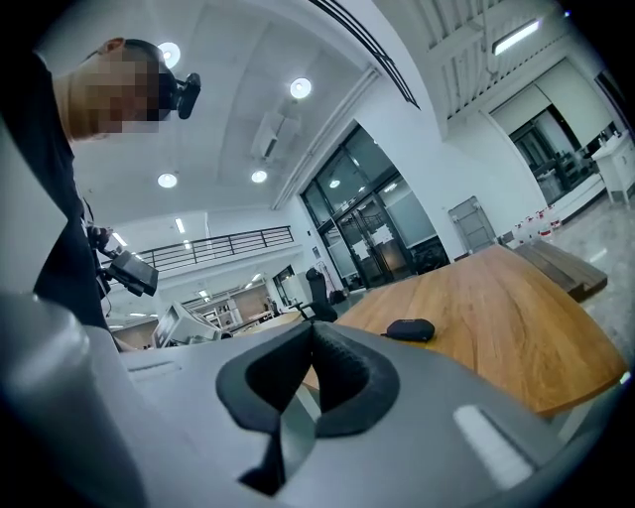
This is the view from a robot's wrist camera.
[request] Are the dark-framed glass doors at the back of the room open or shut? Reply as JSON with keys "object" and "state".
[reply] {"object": "glass doors", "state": "shut"}
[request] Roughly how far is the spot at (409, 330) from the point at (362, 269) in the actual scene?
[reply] Measured point to point, the spot at (409, 330) and the point at (362, 269) are 4.21 m apart.
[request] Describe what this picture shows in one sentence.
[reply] A tilted fisheye view from a gripper with black fingers shows a wooden table with a small black object on it, in a bright white high-ceilinged office or lab, with a person wearing a head-mounted device on the left.
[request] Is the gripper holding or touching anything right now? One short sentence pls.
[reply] No, there's nothing visible in the gripper's grasp.
